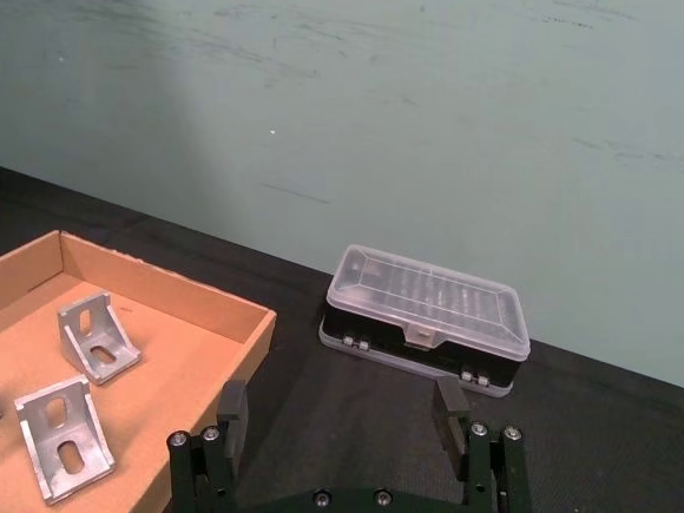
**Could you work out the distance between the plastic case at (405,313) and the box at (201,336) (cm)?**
Approx. 15.8 centimetres.

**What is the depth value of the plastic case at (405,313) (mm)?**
Approx. 355 millimetres.

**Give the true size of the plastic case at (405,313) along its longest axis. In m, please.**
Approx. 0.153 metres.

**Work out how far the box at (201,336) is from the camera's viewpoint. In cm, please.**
Approx. 36.0 centimetres.

